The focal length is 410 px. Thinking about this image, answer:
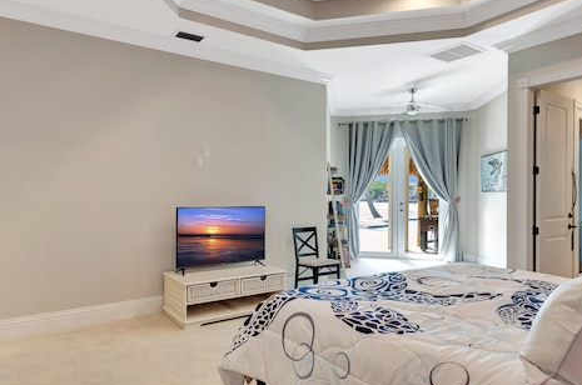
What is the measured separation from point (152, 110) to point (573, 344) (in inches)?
144

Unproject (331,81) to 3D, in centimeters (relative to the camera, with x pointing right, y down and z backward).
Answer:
(51, -144, -542)

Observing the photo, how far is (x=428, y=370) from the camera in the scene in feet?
4.19

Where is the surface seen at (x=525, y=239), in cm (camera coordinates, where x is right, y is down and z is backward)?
(227, 46, -419)

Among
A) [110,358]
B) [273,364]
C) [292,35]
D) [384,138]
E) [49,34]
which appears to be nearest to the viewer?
[273,364]

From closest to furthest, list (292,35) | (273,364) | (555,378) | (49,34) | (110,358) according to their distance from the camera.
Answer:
(555,378) → (273,364) → (110,358) → (49,34) → (292,35)

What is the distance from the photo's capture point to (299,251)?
4.98m

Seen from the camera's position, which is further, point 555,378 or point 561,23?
point 561,23

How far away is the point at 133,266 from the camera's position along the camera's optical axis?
3755mm

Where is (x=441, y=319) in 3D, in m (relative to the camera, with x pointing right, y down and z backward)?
(0.59, 0.50, -1.66)

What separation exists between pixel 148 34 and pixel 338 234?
12.0 feet

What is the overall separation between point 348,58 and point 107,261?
3.27 metres

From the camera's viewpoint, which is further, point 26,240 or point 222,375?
point 26,240

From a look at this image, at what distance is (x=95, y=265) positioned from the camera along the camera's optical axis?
3555mm

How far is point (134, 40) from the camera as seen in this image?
375 centimetres

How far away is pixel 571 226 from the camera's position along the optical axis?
14.8 ft

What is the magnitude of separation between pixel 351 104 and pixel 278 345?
566 cm

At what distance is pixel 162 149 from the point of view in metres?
3.95

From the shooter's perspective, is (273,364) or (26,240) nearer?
(273,364)

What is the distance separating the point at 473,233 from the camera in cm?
708

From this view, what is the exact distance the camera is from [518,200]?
4243mm

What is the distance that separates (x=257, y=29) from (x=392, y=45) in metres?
1.36

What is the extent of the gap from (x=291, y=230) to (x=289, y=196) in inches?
16.1
